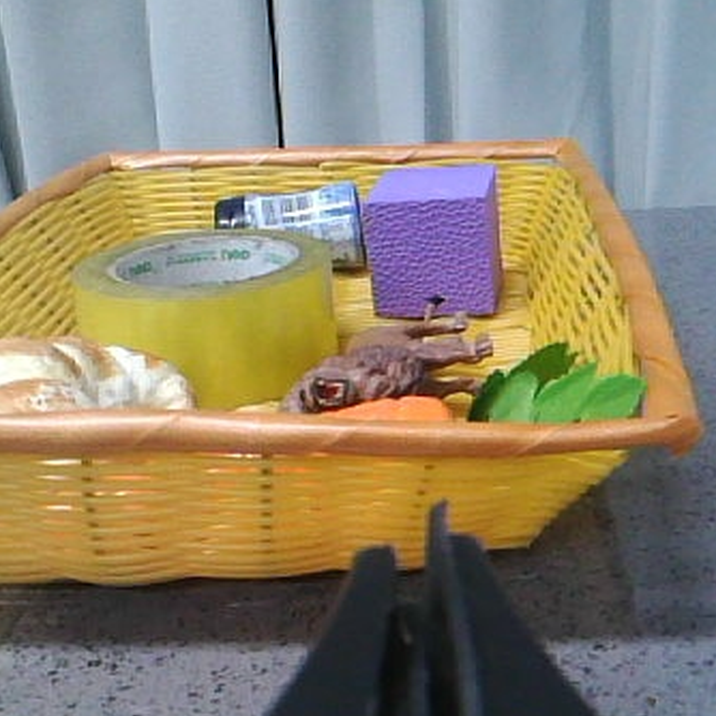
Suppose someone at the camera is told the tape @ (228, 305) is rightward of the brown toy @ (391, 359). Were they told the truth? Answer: no
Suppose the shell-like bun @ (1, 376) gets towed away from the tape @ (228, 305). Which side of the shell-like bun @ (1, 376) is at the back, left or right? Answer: right
